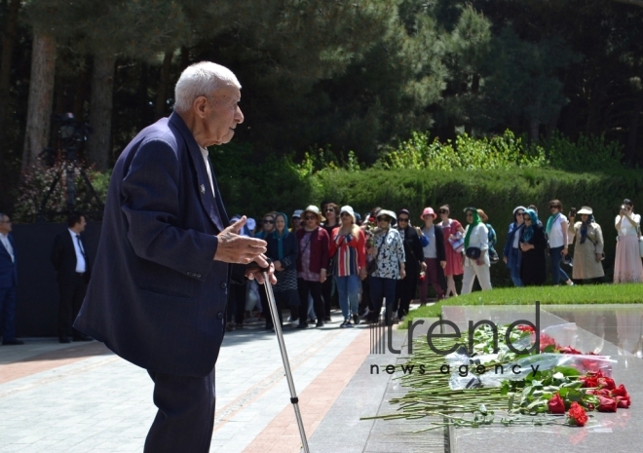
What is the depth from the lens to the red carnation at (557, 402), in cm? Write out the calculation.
Opposite edges: (556, 393), (556, 414)
Real size across the line of sight ≈ 11.6 cm
Size in pixels = 414 - 393 = 21 px
Focal length ≈ 970 px
Distance from the camera = focal length * real size / size in pixels = 970 * 11.6 / 21 = 535.8 cm
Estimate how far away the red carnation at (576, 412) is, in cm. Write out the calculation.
Opposite edges: (577, 402), (577, 426)
Real size across the line of sight ≈ 12.6 cm
Size in pixels = 426 - 402 = 24 px
Distance from the camera = focal length * real size / size in pixels = 970 * 12.6 / 24 = 509.2 cm
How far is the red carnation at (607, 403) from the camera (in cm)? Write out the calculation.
Opposite edges: (597, 407), (617, 407)
Real size across the line of sight ≈ 11.2 cm
Size in pixels = 617 - 597 = 20 px
Distance from the camera = focal length * real size / size in pixels = 970 * 11.2 / 20 = 543.2 cm
